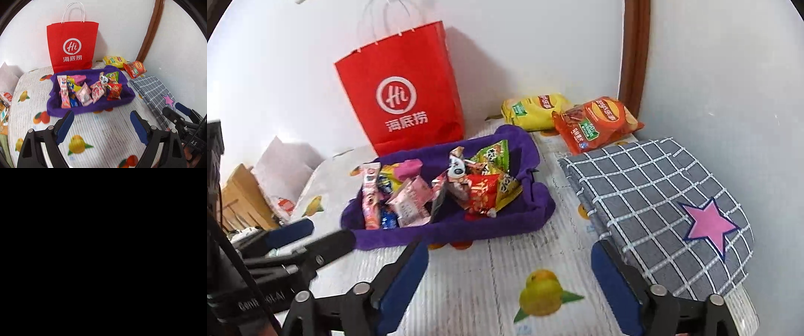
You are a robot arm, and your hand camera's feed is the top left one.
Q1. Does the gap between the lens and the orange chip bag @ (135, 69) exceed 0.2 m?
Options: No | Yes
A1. Yes

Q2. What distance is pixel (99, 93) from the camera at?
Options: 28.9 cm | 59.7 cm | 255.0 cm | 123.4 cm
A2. 28.9 cm

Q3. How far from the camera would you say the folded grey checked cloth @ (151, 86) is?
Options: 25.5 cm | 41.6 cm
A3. 41.6 cm

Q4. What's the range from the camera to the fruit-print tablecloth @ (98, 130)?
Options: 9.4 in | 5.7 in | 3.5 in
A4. 9.4 in

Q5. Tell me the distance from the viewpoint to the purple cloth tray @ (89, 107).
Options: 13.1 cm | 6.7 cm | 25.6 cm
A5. 25.6 cm

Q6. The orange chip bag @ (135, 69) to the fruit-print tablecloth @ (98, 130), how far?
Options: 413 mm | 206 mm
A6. 413 mm

